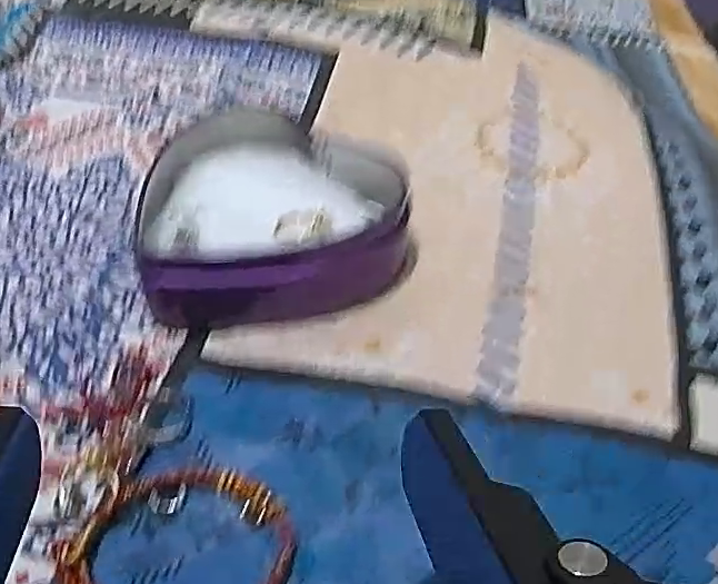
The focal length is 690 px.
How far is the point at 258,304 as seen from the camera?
23.0 centimetres

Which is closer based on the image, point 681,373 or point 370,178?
point 681,373

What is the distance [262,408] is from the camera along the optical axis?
0.706ft

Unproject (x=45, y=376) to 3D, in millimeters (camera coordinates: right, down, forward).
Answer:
(-107, 31, 219)

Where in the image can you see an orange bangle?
[178, 568]

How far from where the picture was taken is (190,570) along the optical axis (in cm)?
17.8

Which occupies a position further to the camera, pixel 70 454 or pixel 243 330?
pixel 243 330

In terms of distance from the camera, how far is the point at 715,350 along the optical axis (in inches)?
8.95

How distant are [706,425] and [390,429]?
107 millimetres

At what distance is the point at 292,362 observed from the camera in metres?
0.227

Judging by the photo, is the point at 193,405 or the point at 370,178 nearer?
the point at 193,405

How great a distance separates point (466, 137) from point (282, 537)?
0.197 m

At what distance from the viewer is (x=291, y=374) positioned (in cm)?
22.4

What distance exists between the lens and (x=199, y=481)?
0.198 metres

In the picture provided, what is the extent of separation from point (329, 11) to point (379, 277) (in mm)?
193

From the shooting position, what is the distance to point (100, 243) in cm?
26.5

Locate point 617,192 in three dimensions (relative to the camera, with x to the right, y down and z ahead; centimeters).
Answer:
(11.3, -4.0, 28.1)

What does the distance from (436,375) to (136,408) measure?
3.86 inches
